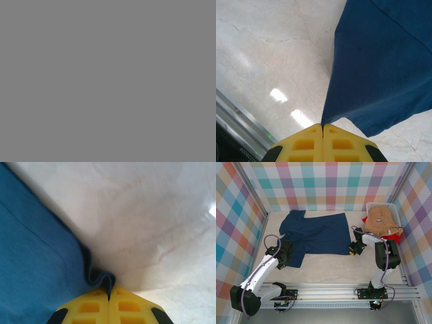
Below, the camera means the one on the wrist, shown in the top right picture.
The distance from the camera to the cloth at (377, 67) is 7.4 inches.
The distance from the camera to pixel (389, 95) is 7.3 inches.
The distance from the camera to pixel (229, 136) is 8.3 inches.
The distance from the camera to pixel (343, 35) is 7.5 inches.
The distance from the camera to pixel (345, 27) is 7.4 inches.
